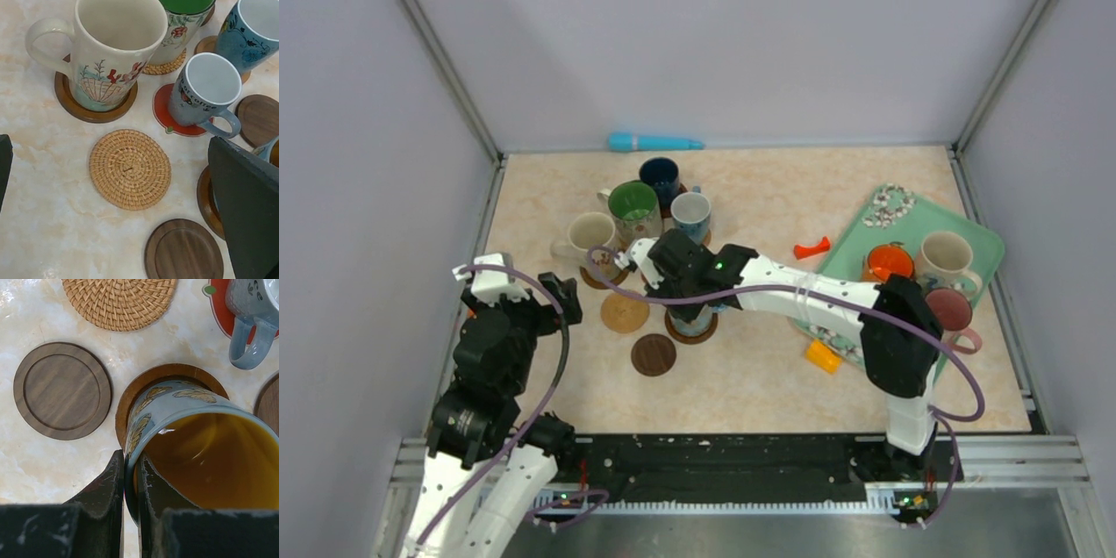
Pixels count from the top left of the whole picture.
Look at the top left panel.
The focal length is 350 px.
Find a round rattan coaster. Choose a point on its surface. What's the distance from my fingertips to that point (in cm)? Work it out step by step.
Where the fingertips would meet: pixel (107, 146), depth: about 14.9 cm
Round rattan coaster: pixel (129, 167), depth: about 41.5 cm
Ahead = object depth - fingertip depth = 41.5 - 14.9 = 26.6 cm
Right of the fingertips: about 2.6 cm
Down from the fingertips: about 6.1 cm
Total distance = sqrt(ahead^2 + right^2 + down^2) = sqrt(26.6^2 + 2.6^2 + 6.1^2) = 27.4 cm
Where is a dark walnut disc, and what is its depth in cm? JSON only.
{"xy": [183, 258], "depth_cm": 37.8}
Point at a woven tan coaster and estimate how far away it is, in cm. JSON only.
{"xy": [164, 67], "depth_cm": 49.6}
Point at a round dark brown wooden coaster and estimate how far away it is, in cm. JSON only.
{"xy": [66, 97], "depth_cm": 43.9}
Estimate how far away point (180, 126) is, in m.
0.458
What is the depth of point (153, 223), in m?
0.396
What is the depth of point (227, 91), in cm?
41.0
